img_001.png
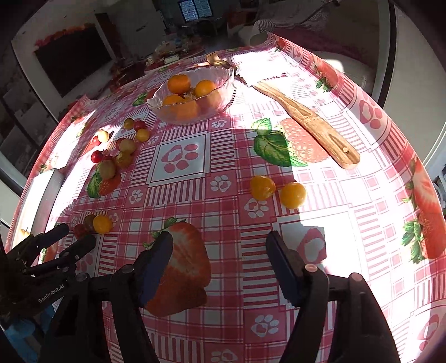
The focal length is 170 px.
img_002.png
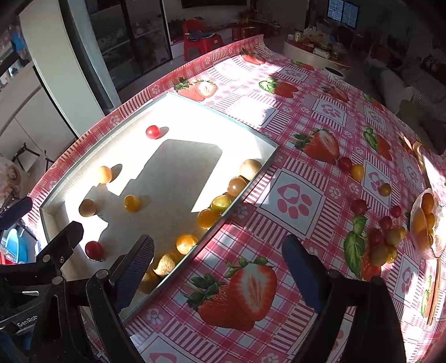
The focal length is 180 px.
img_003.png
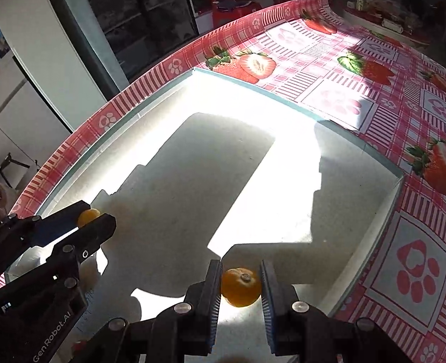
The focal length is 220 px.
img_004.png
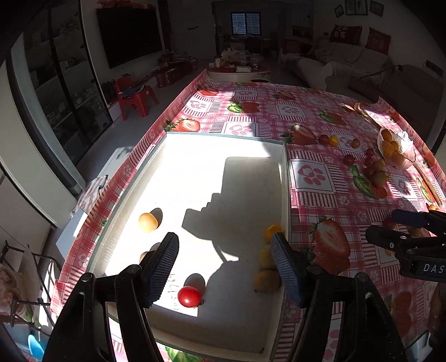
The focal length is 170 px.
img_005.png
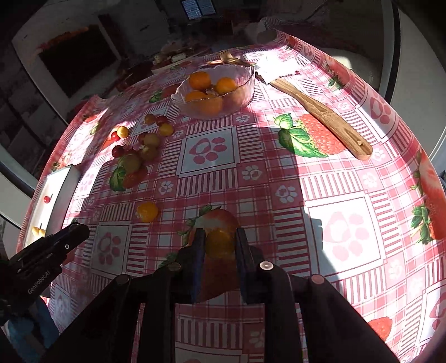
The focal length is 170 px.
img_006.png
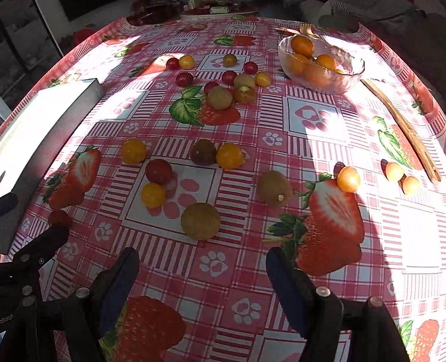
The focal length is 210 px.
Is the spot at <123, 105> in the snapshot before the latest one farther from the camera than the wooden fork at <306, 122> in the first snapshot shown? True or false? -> True
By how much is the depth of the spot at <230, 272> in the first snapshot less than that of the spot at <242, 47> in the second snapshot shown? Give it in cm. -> 27.8 centimeters
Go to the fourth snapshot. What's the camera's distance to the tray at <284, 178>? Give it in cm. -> 22.3 centimeters
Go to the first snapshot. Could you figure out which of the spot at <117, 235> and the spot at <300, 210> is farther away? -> The spot at <117, 235>
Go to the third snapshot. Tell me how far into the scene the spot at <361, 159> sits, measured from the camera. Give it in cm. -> 12.4 centimeters
